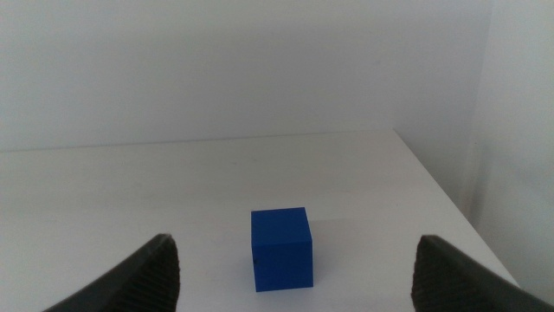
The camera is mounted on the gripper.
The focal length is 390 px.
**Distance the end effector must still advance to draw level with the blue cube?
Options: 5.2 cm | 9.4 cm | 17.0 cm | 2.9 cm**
17.0 cm

